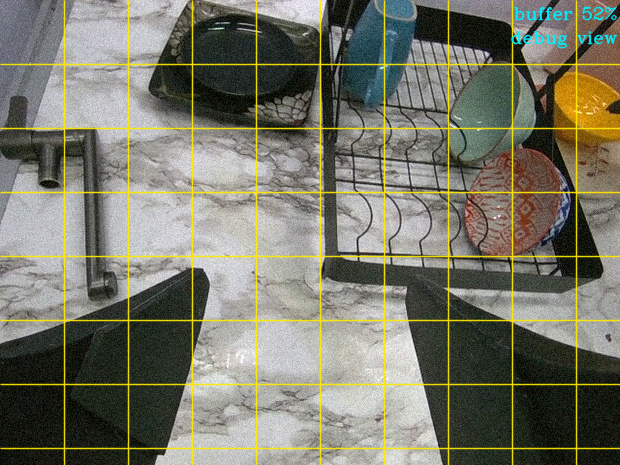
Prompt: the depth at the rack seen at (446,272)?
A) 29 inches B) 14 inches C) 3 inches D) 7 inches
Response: B)

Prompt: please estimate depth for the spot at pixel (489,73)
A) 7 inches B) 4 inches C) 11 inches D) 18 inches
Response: D)

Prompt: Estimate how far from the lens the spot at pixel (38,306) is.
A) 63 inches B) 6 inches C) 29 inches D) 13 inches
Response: D)

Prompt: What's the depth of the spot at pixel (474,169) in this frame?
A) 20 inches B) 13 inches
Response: A)

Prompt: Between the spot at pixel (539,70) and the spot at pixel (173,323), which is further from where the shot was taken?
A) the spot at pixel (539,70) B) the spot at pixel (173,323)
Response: A)

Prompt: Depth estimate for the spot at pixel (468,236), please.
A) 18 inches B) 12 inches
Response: A)

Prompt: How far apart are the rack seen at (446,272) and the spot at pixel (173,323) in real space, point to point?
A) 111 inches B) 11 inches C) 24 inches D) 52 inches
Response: B)

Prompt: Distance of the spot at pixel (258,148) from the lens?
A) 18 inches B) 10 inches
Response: A)

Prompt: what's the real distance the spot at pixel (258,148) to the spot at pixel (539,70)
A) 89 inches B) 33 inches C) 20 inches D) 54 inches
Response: C)

